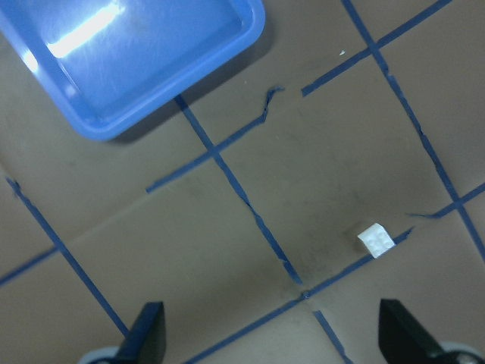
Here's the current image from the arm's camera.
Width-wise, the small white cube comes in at 3.2 cm.
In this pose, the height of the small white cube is 2.3 cm.
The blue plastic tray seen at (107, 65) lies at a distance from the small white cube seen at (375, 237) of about 40.4 cm.
